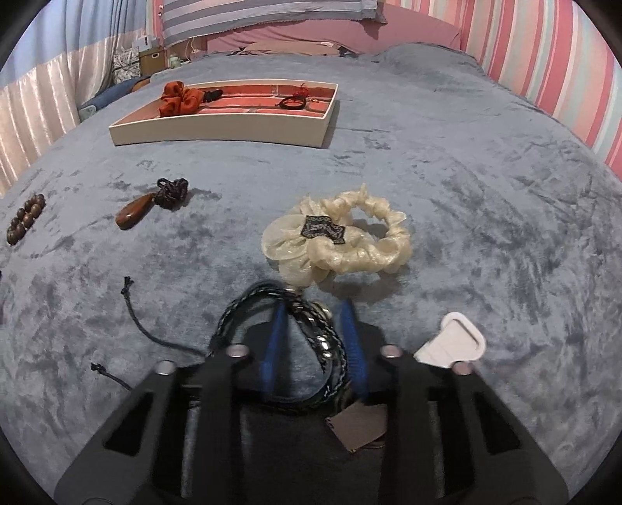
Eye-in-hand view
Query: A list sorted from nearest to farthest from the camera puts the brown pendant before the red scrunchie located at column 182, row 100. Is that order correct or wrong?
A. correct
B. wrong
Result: A
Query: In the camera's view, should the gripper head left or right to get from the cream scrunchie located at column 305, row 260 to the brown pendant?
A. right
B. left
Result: B
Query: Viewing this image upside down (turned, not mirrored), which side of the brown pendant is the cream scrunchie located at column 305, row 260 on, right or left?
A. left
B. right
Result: A
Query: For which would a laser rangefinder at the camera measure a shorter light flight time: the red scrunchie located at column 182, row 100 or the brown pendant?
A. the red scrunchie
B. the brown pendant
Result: B
